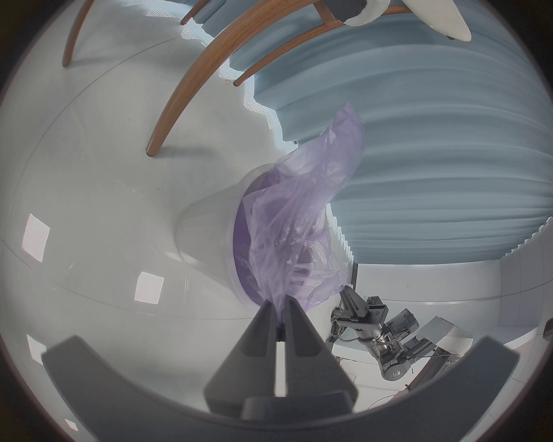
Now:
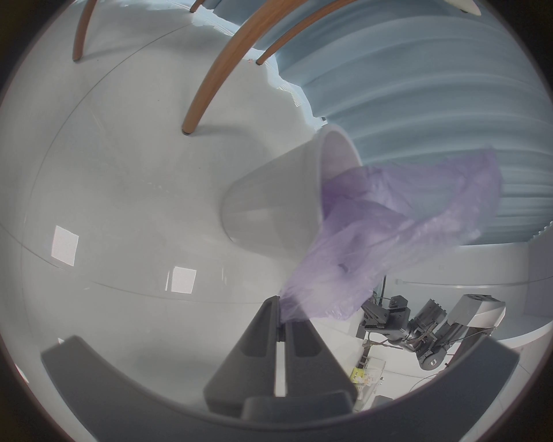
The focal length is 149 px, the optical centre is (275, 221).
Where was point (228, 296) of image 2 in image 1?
[181, 311]
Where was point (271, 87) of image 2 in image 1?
[244, 108]
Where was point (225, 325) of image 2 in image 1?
[177, 338]
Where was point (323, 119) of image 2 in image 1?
[295, 143]
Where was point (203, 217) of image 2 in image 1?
[159, 236]
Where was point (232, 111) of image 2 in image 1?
[199, 133]
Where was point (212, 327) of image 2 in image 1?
[165, 338]
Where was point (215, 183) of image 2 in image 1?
[173, 204]
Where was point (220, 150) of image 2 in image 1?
[182, 172]
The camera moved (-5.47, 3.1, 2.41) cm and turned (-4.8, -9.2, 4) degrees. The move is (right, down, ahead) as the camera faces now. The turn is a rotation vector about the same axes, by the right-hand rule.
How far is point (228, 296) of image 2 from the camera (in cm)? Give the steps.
Match in image 1: (181, 311)
Lens distortion: too large to triangulate
Estimated depth ≈ 31.1 cm
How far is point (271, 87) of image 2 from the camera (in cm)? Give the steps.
Match in image 1: (244, 108)
Lens distortion: too large to triangulate
Estimated depth ≈ 41.6 cm
